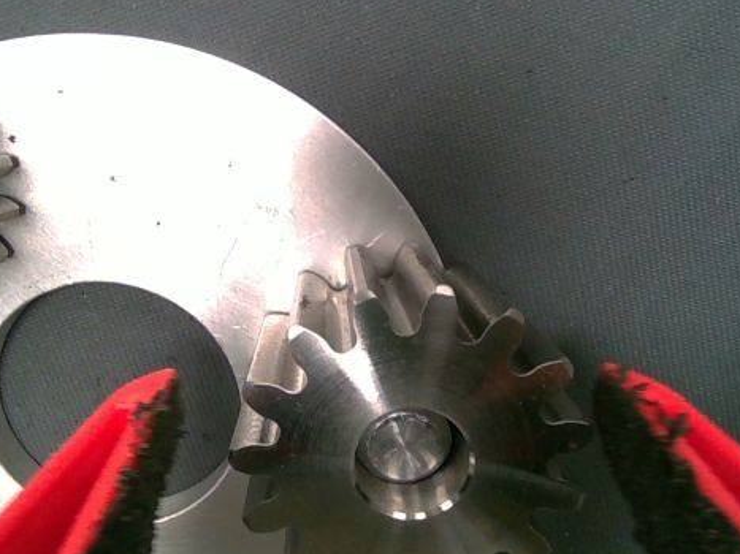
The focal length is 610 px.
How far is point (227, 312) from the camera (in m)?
0.113
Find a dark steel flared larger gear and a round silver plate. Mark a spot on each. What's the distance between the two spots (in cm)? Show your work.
Dark steel flared larger gear: at (409, 420), depth ≈ 8.7 cm
Round silver plate: at (176, 178), depth ≈ 10.8 cm
Offset across the image ≈ 5.3 cm
Depth offset = 10.8 - 8.7 = 2.1 cm
Total distance = √(offset across the image² + depth offset²) = √(5.3² + 2.1²) = 5.7 cm
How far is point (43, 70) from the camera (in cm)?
10.5
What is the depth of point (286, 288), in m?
0.112
